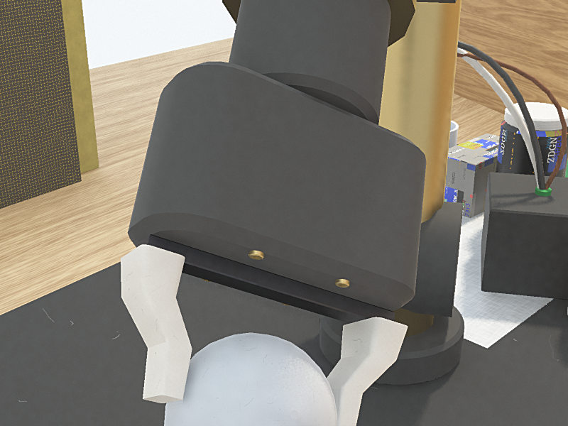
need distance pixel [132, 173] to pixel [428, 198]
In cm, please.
334.7
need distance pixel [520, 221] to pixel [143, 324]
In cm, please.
64.1
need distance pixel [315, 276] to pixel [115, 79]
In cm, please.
558.9
